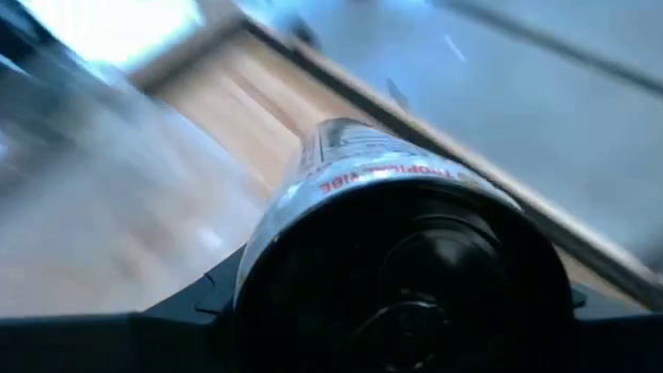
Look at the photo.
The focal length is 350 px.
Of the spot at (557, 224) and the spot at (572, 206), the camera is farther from the spot at (572, 206).
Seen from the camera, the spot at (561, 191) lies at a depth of 4.3 feet.
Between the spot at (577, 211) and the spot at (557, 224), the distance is 3.5 feet.
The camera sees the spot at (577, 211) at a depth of 4.1 feet.
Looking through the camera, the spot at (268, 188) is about 1.7 feet away.
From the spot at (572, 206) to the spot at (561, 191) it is 0.2 feet.
